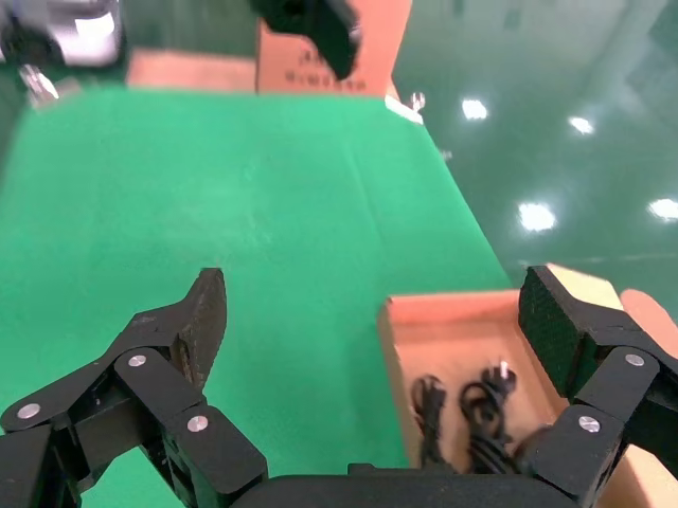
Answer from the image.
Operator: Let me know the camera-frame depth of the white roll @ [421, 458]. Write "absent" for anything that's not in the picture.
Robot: absent
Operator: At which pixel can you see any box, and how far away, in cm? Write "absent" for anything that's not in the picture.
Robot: [456, 319], 51.9 centimeters
